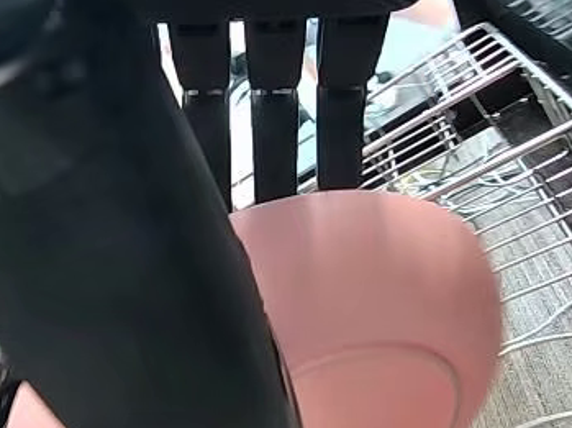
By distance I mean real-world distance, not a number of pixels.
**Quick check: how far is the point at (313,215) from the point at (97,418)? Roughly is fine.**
54 mm

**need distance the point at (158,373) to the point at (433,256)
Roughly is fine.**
69 mm

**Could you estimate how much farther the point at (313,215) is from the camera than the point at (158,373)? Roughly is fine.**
37 mm

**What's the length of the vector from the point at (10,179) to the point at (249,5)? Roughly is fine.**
42 mm

